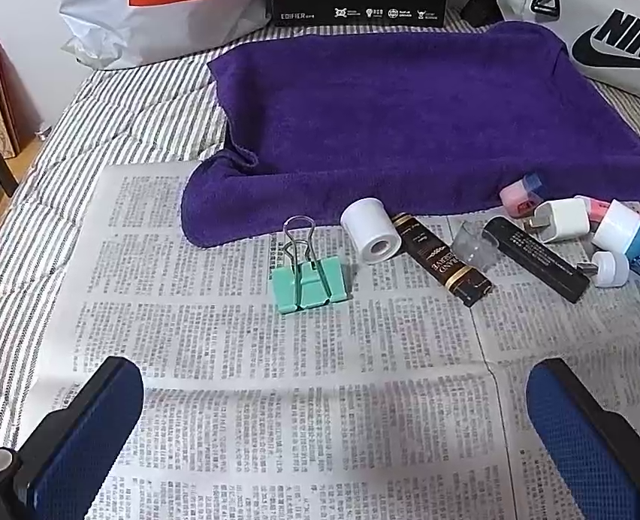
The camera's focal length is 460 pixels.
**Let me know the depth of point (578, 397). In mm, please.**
The depth is 87 millimeters.

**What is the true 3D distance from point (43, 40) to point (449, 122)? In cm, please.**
It comes to 64.2 centimeters.

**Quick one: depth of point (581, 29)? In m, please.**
Maybe 0.386 meters.

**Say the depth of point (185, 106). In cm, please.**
41.3 centimeters or so.

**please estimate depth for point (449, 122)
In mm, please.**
Close to 371 millimeters.

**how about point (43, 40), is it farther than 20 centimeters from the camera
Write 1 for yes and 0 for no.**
1

